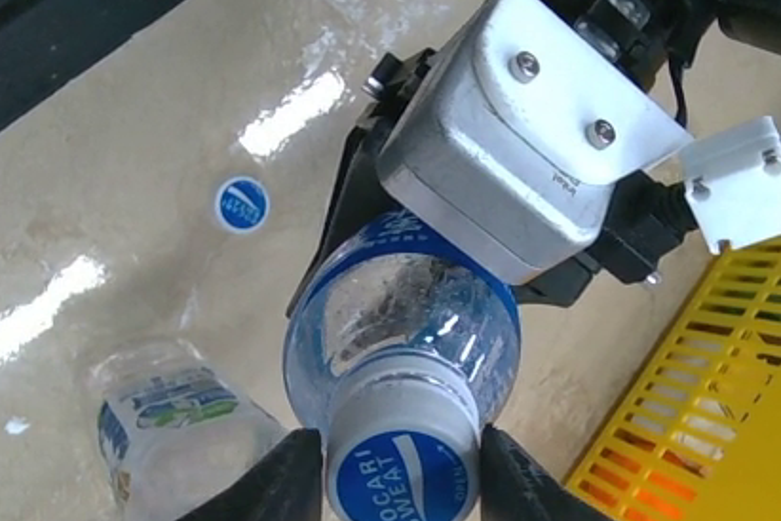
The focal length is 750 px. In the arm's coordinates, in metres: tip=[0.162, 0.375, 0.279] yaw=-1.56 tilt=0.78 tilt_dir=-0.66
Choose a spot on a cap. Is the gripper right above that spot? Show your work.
Cap: pixel (405, 482)
Going straight down, the gripper lands at: (397, 445)
Error right in the picture ≈ -0.004 m
Error up in the picture ≈ -0.003 m
Picture right, in the arm's axes = (cos(yaw), sin(yaw)) = (cos(-1.56), sin(-1.56)) = (0.011, -1.000)
Picture up, in the arm's axes = (-sin(yaw), cos(yaw)) = (1.000, 0.011)
Move = error right × picture right + error up × picture up = -0.004 × (0.011, -1.000) + (-0.003) × (1.000, 0.011) = (-0.003, 0.004) m
Goal = tip + move = (0.162, 0.375) + (-0.003, 0.004) = (0.159, 0.379) m
Length of the move = √((-0.003)² + 0.004²) = 0.005 m
Lined up (within 0.02 m)? 0.005 < 0.02, so yes
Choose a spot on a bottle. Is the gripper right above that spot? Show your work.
Bottle: pixel (400, 316)
Going straight down, the gripper lands at: (397, 445)
Error right in the picture ≈ 0.011 m
Error up in the picture ≈ 0.021 m
Picture right, in the arm's axes = (cos(yaw), sin(yaw)) = (cos(-1.56), sin(-1.56)) = (0.011, -1.000)
Picture up, in the arm's axes = (-sin(yaw), cos(yaw)) = (1.000, 0.011)
Move = error right × picture right + error up × picture up = 0.011 × (0.011, -1.000) + 0.021 × (1.000, 0.011) = (0.021, -0.011) m
Goal = tip + move = (0.162, 0.375) + (0.021, -0.011) = (0.183, 0.364) m
Length of the move = √(0.021² + (-0.011)²) = 0.024 m
Lined up (within 0.02 m)? 0.024 ≥ 0.02, so no
